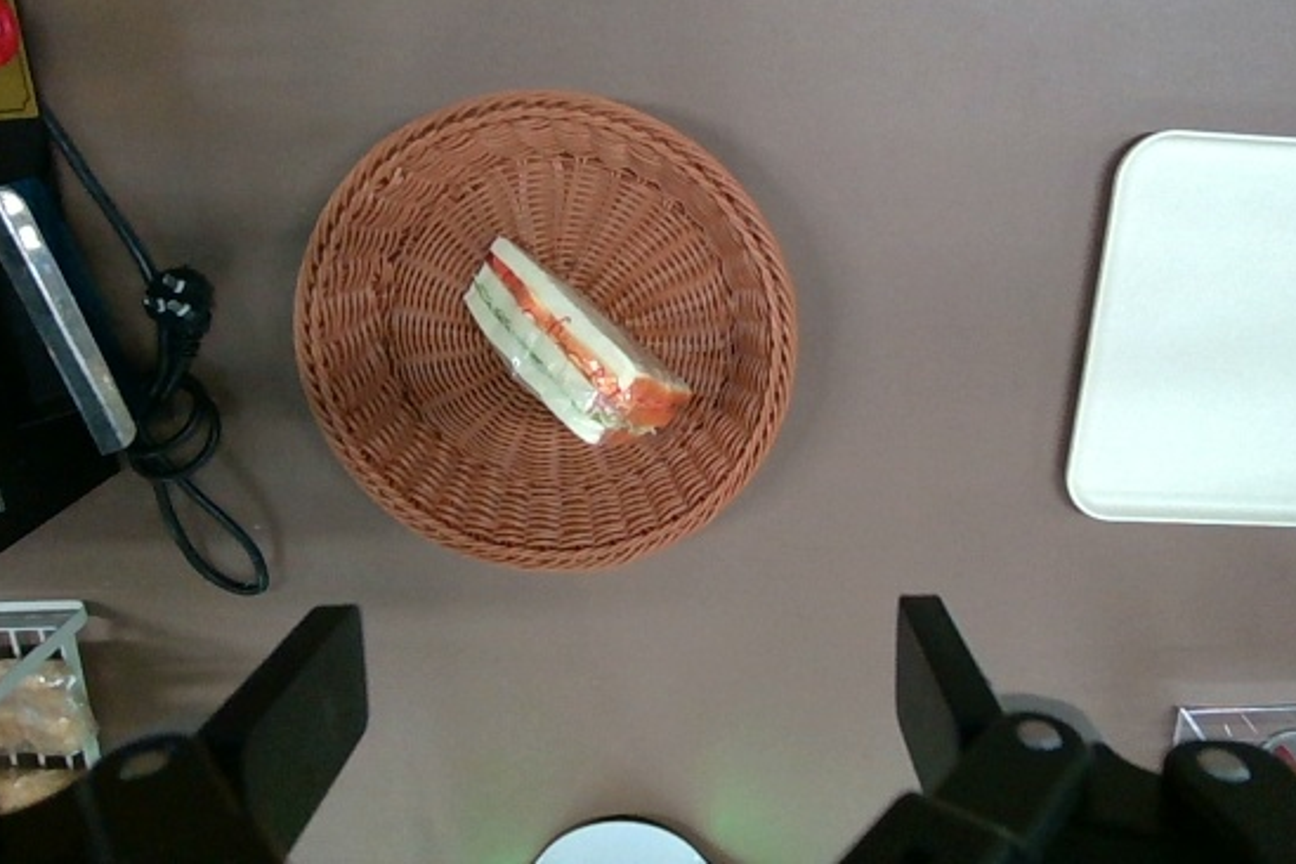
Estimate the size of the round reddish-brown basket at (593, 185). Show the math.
Real size ≈ 28.9 cm
Edge pixels: (296, 330), (794, 330)
Size in pixels = 794 - 296 = 498 px
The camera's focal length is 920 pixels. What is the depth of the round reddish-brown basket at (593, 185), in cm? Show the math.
Depth = focal length × real size / size in pixels = 920 × 28.9 / 498 = 53.4 cm
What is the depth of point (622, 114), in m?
0.51
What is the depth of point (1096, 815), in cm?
9.8
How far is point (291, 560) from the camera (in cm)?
63.4
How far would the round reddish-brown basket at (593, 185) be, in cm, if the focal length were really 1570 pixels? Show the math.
Depth = focal length × real size / size in pixels = 1570 × 28.9 / 498 = 91.1 cm
